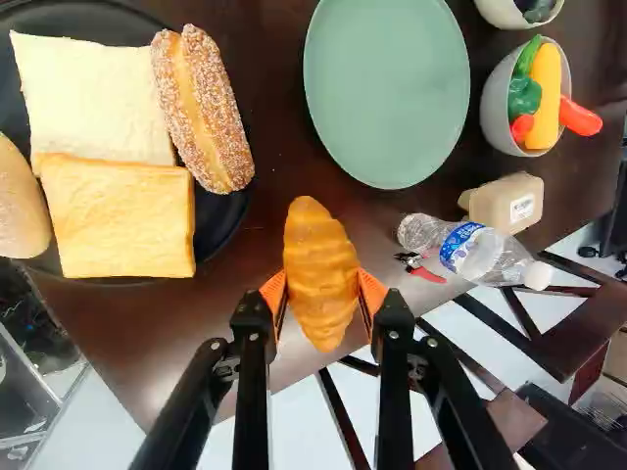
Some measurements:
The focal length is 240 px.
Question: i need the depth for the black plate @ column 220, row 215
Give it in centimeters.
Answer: 26.2cm

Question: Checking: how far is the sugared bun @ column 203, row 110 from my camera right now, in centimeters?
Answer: 18.5cm

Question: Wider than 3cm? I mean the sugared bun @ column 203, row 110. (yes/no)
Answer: yes

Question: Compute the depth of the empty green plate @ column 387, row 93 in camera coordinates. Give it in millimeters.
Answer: 306mm

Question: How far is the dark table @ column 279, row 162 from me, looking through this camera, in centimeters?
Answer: 28.2cm

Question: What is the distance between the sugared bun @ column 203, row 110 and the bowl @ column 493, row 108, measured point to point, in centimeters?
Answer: 38.0cm

